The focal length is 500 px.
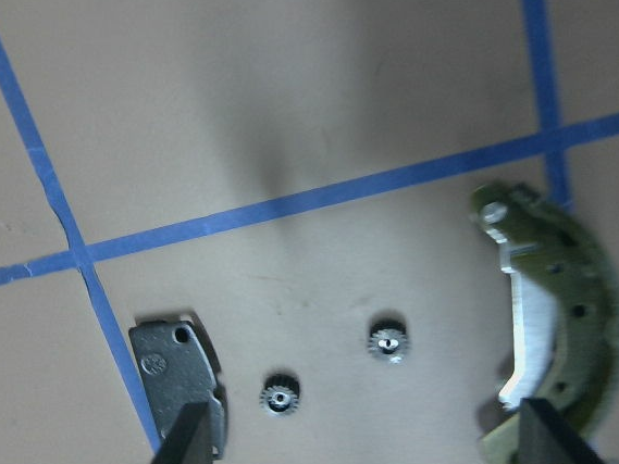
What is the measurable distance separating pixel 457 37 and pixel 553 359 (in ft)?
0.529

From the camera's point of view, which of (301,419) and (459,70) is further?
(301,419)

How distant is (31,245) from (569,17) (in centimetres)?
28.0

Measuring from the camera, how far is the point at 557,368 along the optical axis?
0.245 metres

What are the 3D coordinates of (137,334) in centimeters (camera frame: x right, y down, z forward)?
(-9.1, 5.4, 26.9)

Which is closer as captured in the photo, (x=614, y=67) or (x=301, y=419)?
(x=614, y=67)

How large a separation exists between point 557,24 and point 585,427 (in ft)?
0.633

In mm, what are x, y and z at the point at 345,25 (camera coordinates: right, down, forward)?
(16, -91, 221)

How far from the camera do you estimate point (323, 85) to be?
0.754ft

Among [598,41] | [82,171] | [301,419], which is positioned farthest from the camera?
[301,419]

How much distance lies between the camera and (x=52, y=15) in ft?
0.758

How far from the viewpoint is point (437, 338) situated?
26.4cm

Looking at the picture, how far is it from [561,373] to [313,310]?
0.127 m

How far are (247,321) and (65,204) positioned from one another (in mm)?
110

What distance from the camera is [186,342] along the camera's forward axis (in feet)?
0.880

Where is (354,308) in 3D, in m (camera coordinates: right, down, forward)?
(0.023, 0.040, 0.263)

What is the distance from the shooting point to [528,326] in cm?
24.5

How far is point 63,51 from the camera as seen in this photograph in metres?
0.235

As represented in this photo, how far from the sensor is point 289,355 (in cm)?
27.5

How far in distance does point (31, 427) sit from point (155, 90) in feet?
0.710

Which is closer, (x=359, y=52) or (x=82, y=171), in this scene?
(x=359, y=52)

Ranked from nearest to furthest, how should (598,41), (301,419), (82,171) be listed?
(598,41), (82,171), (301,419)

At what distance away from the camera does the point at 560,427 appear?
12.4 centimetres
